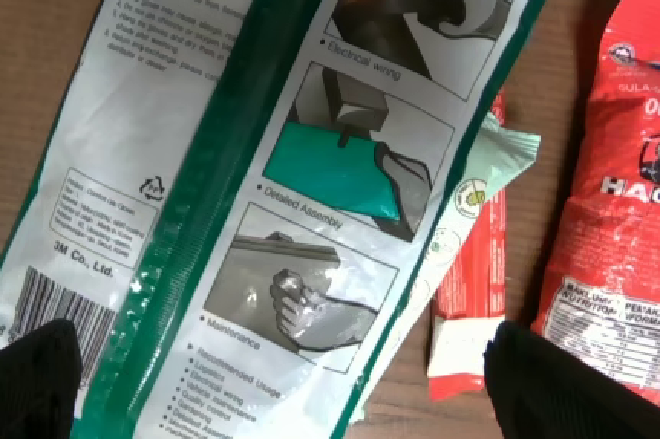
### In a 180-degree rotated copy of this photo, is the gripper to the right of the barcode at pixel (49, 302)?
no

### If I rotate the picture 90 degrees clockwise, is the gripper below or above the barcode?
below

